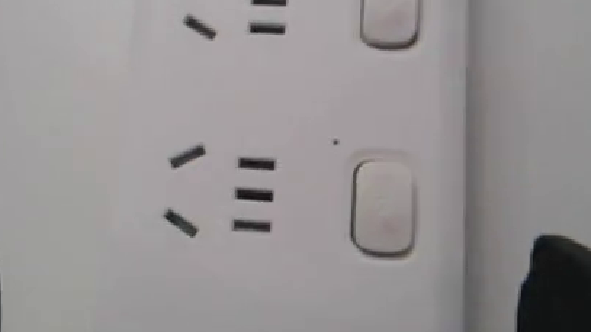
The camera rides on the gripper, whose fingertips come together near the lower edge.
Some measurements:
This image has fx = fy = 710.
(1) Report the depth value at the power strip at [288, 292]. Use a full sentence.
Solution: In this image, the depth of the power strip at [288, 292] is roughly 13.5 centimetres.
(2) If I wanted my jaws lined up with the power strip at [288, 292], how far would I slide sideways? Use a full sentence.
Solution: The sideways correction needed to align the end effector with the power strip at [288, 292] is 0.4 centimetres to the right.
